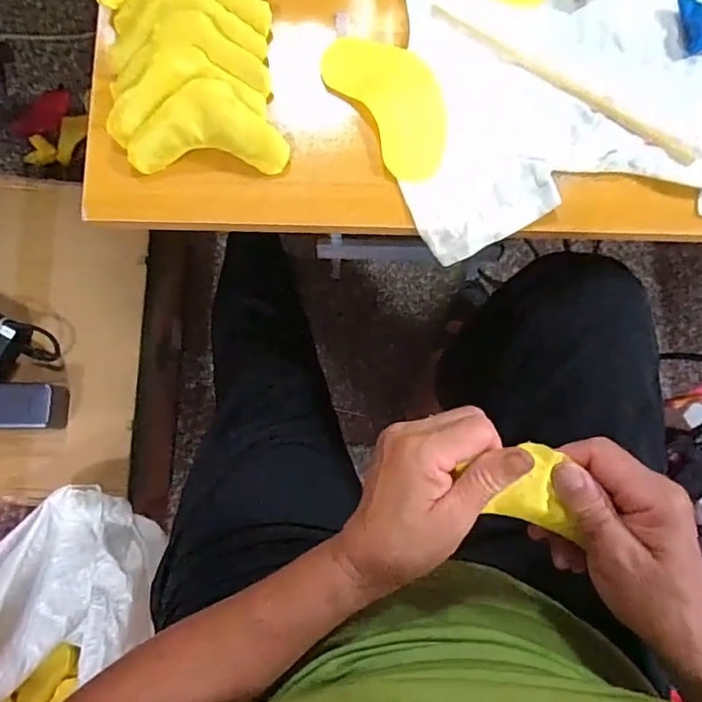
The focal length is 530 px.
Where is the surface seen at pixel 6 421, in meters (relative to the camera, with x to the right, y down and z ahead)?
(-0.405, 0.083, 0.620)

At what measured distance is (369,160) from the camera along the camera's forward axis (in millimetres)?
387

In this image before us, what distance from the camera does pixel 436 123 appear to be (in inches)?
15.33

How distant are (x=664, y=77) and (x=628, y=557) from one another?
0.364 m

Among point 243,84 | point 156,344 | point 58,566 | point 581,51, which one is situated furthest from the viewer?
point 156,344

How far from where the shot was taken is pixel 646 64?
0.407 metres

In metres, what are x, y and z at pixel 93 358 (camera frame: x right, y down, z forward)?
(-0.328, 0.010, 0.671)

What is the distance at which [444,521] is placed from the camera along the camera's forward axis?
0.877ft

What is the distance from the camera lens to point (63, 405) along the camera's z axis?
2.163ft

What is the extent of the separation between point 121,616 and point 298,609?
32.2cm

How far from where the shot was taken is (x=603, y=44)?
16.23 inches

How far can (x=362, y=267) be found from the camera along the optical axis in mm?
849

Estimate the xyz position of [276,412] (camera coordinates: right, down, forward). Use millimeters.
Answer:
(-115, 94, 812)

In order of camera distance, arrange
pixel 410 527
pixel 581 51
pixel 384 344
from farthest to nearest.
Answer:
pixel 384 344 → pixel 581 51 → pixel 410 527

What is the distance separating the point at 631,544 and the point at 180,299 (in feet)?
2.035

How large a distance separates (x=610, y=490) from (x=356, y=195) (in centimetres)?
25.4

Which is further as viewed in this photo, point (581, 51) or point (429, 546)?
point (581, 51)

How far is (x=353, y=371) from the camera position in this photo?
0.860 metres

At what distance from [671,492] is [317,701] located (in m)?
0.194

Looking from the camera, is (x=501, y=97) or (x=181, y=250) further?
(x=181, y=250)

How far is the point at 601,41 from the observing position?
41.2 cm

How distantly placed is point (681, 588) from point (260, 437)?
2.011 feet

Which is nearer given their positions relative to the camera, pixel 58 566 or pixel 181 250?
pixel 58 566
